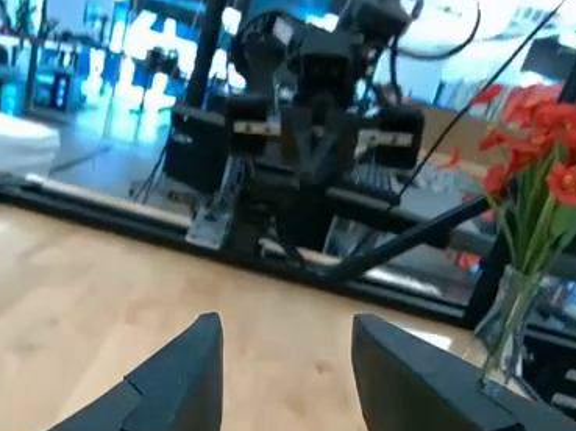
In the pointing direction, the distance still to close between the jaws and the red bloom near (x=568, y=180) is 11.6 in.
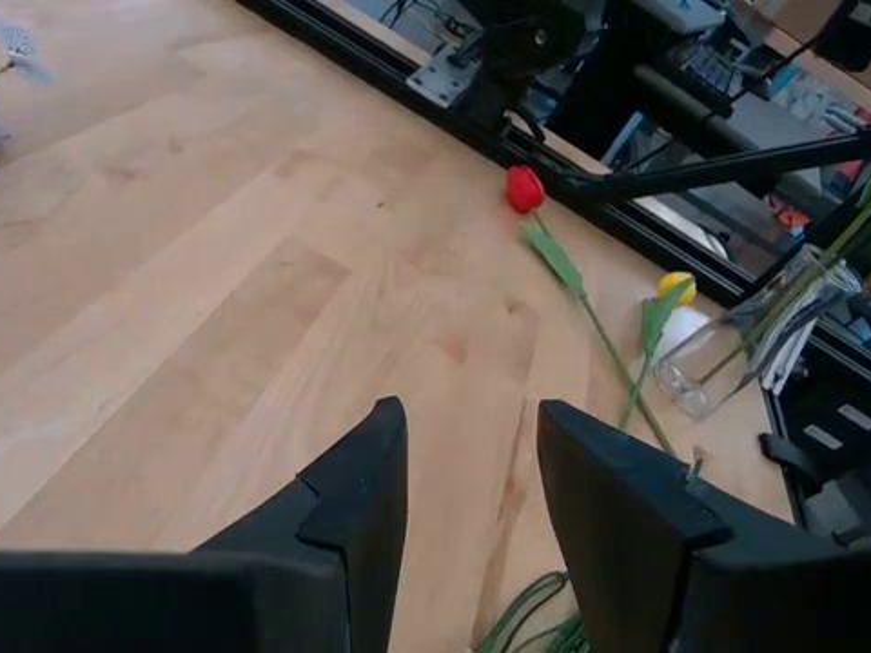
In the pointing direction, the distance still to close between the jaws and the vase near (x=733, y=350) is 12.9 in.
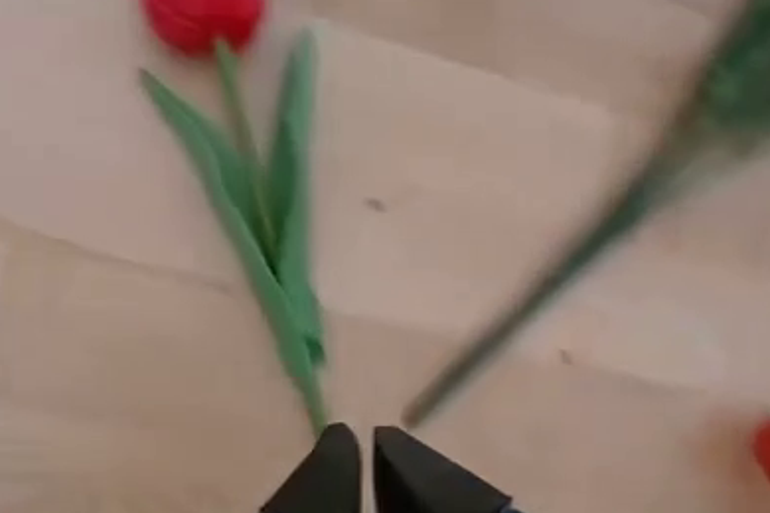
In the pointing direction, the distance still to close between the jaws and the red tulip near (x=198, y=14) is 4.4 in.
